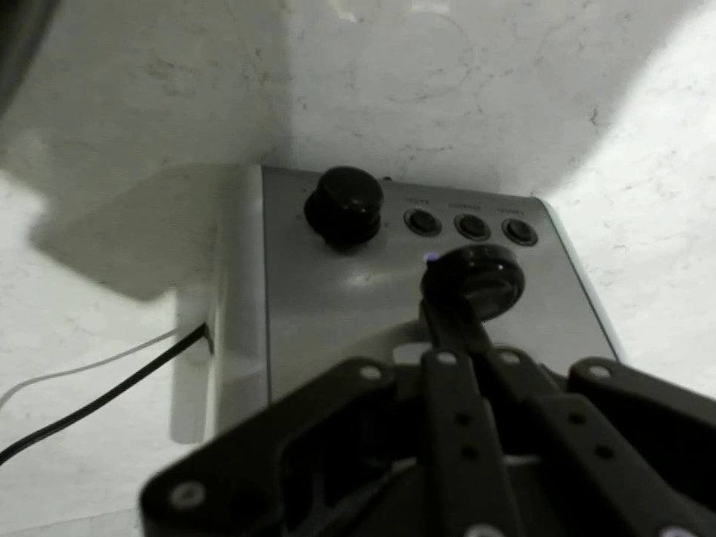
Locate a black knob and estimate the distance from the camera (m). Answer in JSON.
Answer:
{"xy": [345, 201], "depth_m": 0.194}

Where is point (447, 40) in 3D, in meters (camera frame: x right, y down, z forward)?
(0.034, -0.087, 0.211)

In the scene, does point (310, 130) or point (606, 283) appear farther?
point (606, 283)

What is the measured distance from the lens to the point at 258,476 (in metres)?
0.089

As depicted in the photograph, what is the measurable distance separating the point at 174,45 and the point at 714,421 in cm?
19.6

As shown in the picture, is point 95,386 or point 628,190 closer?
point 628,190

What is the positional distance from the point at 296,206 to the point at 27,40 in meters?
0.110

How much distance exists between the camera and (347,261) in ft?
0.659

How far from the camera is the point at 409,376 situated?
12.9cm

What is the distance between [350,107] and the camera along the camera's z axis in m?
0.228

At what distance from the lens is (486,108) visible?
238mm

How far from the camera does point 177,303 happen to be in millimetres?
316

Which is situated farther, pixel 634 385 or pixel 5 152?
pixel 5 152

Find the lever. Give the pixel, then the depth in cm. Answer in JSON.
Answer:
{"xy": [490, 280], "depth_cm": 16.1}

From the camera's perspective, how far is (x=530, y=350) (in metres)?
0.194

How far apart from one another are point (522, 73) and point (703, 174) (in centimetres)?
13.2

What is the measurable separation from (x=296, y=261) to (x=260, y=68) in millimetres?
76

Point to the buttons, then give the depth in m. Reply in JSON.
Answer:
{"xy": [471, 227], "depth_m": 0.224}

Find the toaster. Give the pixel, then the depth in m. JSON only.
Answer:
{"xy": [323, 318], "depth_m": 0.185}

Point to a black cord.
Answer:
[57,426]

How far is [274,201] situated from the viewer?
0.214 metres

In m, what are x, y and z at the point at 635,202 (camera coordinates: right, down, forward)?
(0.149, -0.036, 0.300)
